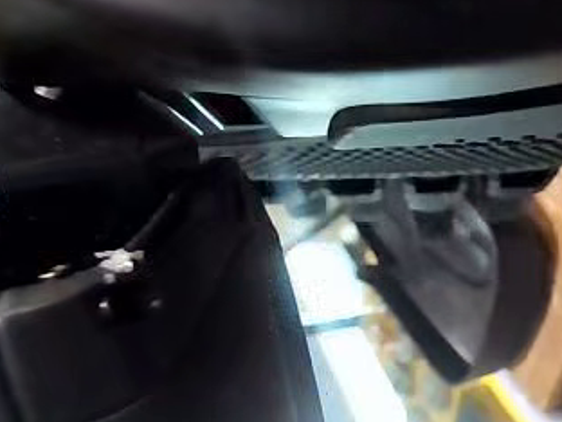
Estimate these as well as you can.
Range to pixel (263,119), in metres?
Around 0.08 metres

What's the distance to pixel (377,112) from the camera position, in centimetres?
Around 7 centimetres

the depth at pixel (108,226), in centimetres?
Around 7 centimetres

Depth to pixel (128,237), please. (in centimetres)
Around 7 centimetres

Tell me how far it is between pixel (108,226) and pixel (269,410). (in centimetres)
Around 3 centimetres

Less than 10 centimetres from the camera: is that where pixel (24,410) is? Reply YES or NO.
YES

